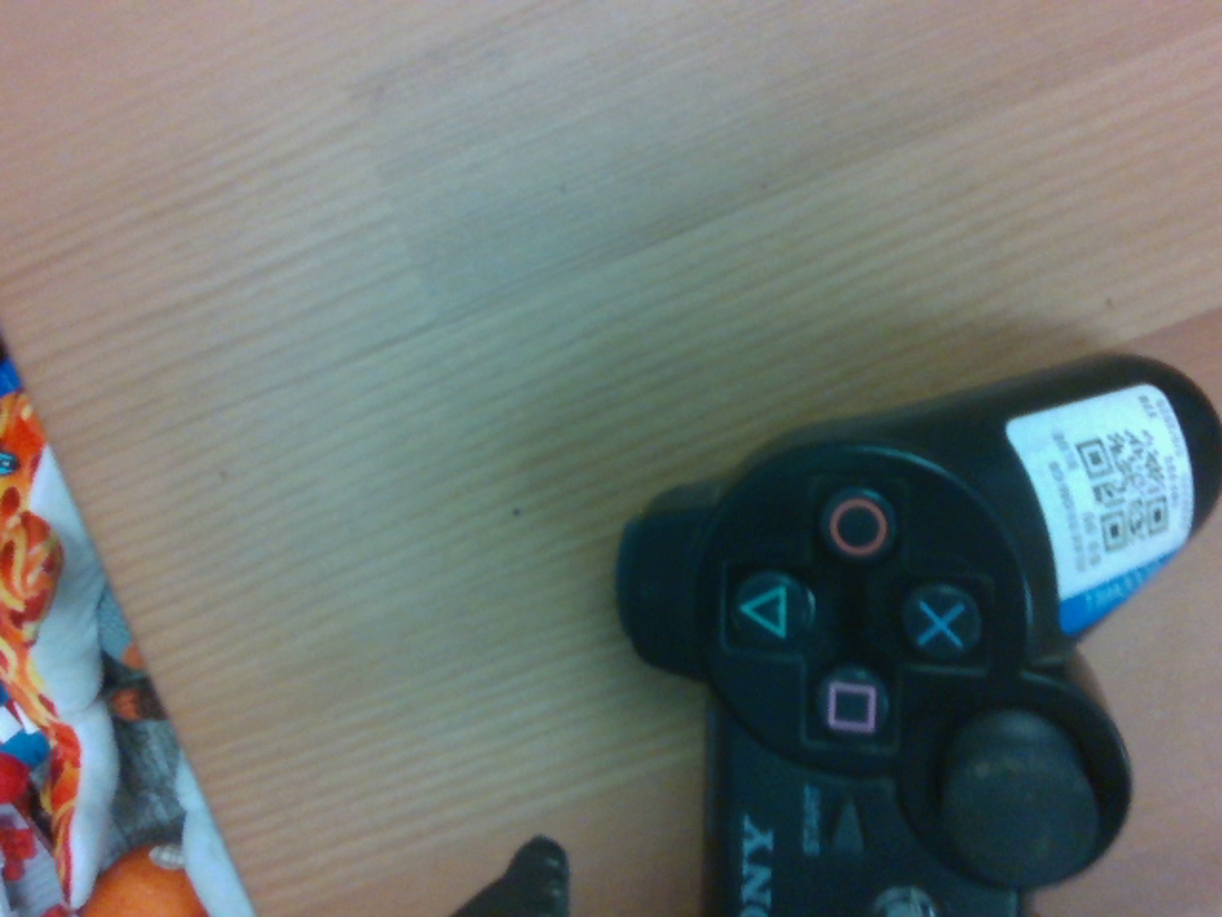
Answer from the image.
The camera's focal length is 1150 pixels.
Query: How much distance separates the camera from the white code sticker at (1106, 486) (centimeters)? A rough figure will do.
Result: Depth: 16 centimeters.
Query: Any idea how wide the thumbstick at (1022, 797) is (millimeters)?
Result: Maybe 19 millimeters.
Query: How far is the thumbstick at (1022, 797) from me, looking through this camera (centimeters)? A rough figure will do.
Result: Approximately 15 centimeters.
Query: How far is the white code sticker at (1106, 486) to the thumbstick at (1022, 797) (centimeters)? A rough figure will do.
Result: approx 4 centimeters
